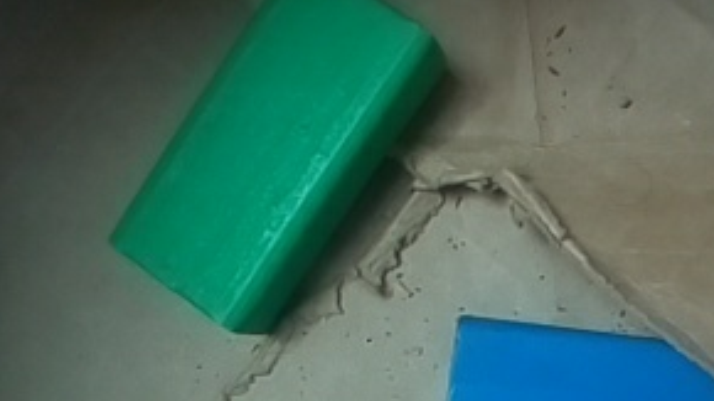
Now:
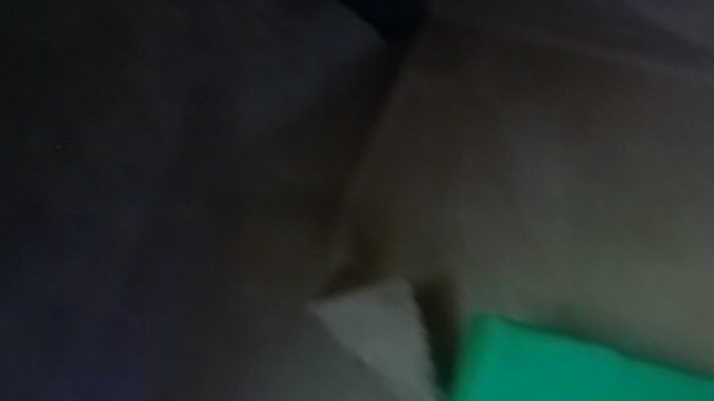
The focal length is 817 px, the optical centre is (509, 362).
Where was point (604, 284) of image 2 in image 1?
out of view
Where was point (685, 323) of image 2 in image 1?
[439, 22]
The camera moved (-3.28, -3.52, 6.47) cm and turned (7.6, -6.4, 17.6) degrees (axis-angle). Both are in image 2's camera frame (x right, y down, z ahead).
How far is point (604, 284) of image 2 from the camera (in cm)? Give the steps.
In image 1: out of view, so can't triangulate
Depth ~ 10.0 cm
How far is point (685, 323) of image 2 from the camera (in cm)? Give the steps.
In image 1: (439, 22)
Lens distortion: small
Without the rotation = (439, 22) rotated by (-7.6, 6.4, -17.6) degrees = (452, 165)
Shift in x = 452 - 685 = -233 px
Pixels from centre = 452 - 509 = -57 px
Depth = (focal length * move right - pixels from centre * move ahead) / shift = (817 * (-3.28) - (-57) * 6.47) / (-233) = (-2679.76 - (-368.79)) / (-233) = -2310.97 / (-233) = 9.9 cm
